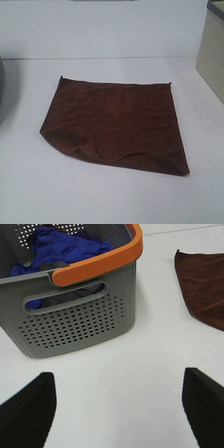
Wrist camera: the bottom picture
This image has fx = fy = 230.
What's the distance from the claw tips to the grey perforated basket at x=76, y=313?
9.9 inches.
